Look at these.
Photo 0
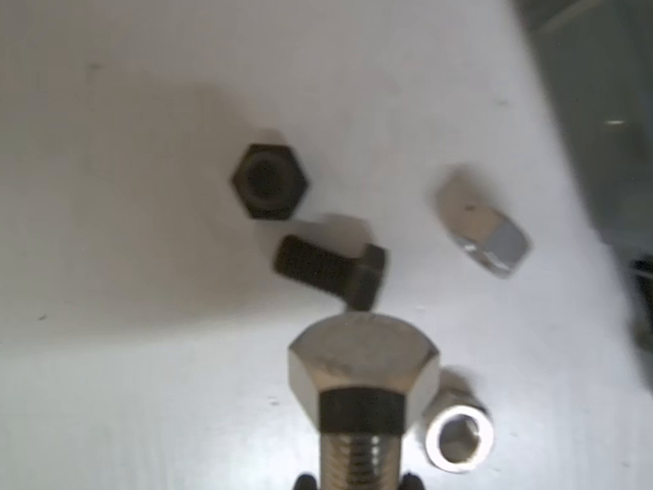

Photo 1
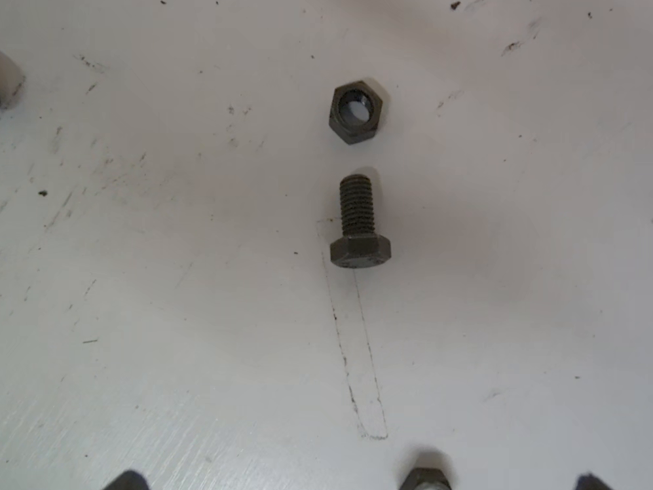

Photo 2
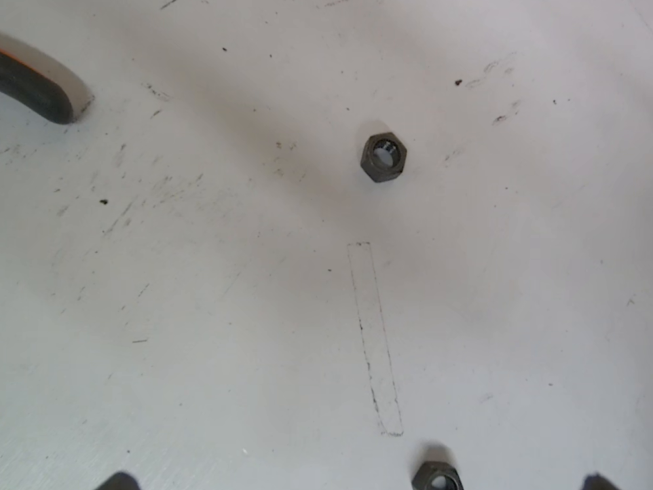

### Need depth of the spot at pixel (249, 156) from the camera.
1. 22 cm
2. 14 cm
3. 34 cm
1.

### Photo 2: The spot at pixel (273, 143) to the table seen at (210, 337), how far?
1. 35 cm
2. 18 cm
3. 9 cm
3.

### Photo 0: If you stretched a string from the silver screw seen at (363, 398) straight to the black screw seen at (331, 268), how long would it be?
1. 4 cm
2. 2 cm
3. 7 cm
3.

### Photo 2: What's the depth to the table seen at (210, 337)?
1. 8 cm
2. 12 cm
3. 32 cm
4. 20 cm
4.

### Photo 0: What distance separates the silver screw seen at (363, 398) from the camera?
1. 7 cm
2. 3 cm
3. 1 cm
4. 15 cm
1.

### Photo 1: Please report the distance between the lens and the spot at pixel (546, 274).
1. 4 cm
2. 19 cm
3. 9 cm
2.

